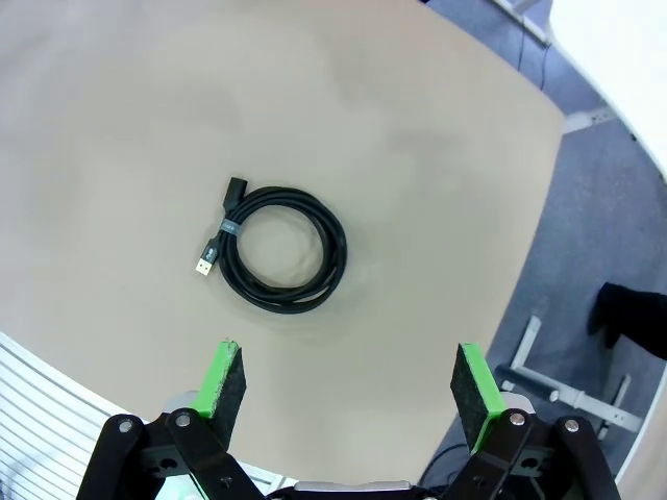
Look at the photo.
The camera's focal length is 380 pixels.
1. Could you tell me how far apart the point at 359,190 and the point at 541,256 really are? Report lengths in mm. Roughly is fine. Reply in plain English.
roughly 1434 mm
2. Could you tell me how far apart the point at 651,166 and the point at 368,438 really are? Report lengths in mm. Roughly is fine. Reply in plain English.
roughly 2521 mm
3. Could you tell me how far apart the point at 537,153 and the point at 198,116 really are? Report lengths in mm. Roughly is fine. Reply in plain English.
roughly 425 mm
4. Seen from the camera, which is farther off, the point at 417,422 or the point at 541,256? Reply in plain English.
The point at 541,256.
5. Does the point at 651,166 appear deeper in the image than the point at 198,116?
Yes.
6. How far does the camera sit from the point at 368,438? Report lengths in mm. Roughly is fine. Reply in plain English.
The point at 368,438 sits about 401 mm away.
